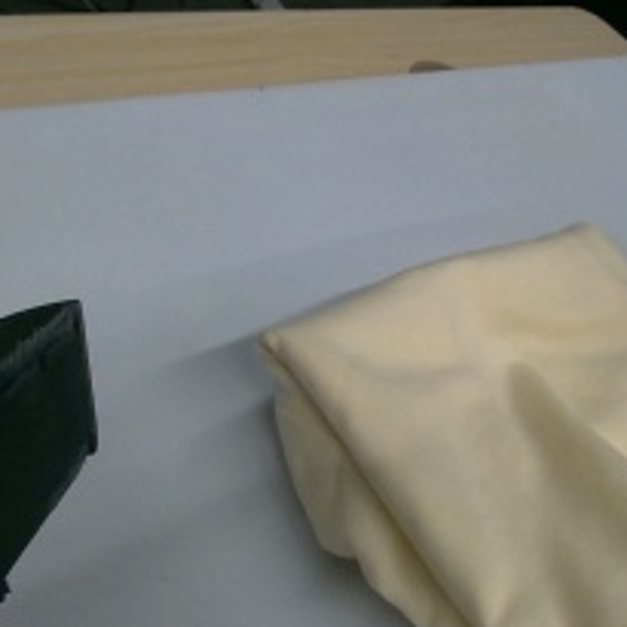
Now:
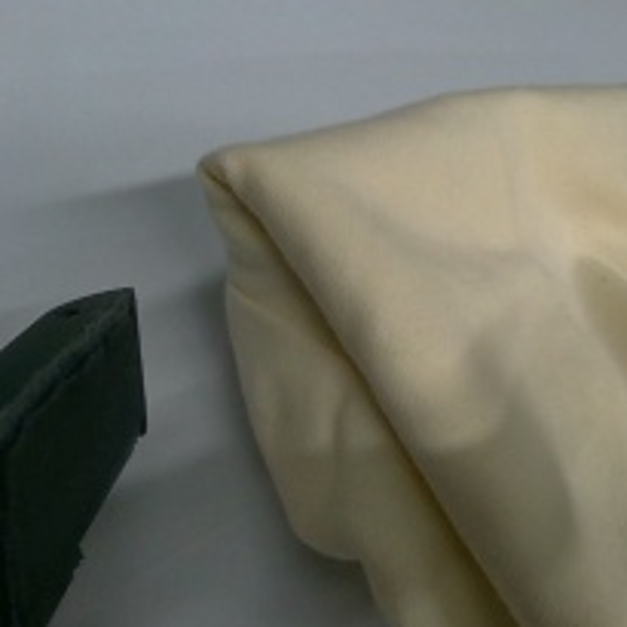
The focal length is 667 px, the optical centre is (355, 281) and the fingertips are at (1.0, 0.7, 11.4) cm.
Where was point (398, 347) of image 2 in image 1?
[366, 433]
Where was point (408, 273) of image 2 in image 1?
[372, 390]
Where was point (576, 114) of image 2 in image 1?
[500, 268]
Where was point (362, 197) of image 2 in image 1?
[345, 348]
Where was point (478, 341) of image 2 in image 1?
[420, 426]
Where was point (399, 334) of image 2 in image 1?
[366, 425]
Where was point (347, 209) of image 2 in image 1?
[335, 357]
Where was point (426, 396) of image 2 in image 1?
[383, 459]
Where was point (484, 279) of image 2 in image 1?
[427, 388]
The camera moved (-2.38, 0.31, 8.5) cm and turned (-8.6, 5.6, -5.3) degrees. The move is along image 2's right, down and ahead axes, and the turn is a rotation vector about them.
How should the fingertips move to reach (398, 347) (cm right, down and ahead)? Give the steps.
Same point in image 1: (366, 433)
Lens distortion: small
Without the rotation = (366, 433) rotated by (8.6, -5.6, 5.3) degrees = (292, 328)
Parallax in x = 292 − 398 = -106 px
Pixels from centre = 292 − 355 = -63 px
Depth = (focal length × move right − pixels from centre × move ahead) ÷ parallax = (667 × (-2.38) − (-63) × 8.5) ÷ (-106) = (-1587.46 − (-535.5)) ÷ (-106) = -1051.96 ÷ (-106) = 9.9 cm
Right of the camera = (x − centre x) × depth ÷ focal length = (398 − 355) × 9.9 ÷ 667 = 0.6 cm
Down from the camera = (y − centre y) × depth ÷ focal length = (347 − 281) × 9.9 ÷ 667 = 1.0 cm
Offset = (right, down, depth) − fingertips = (0.6, 1.0, 9.9) − (1.0, 0.7, 11.4) = (-0.4, 0.3, -1.5) cm
Would the fingertips close on that exact spot? yes
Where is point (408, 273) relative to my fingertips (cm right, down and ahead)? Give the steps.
Same point in image 1: (372, 390)
Lens distortion: small
Without the rotation = (372, 390) rotated by (8.6, -5.6, 5.3) degrees = (301, 287)
Parallax in x = 301 − 408 = -107 px
Pixels from centre = 301 − 355 = -54 px
Depth = (focal length × move right − pixels from centre × move ahead) ÷ parallax = (667 × (-2.38) − (-54) × 8.5) ÷ (-107) = (-1587.46 − (-459)) ÷ (-107) = -1128.46 ÷ (-107) = 10.5 cm
Right of the camera = (x − centre x) × depth ÷ focal length = (408 − 355) × 10.5 ÷ 667 = 0.8 cm
Down from the camera = (y − centre y) × depth ÷ focal length = (273 − 281) × 10.5 ÷ 667 = -0.1 cm
Offset = (right, down, depth) − fingertips = (0.8, -0.1, 10.5) − (1.0, 0.7, 11.4) = (-0.2, -0.8, -0.9) cm
Would the fingertips close on that exact spot? maybe
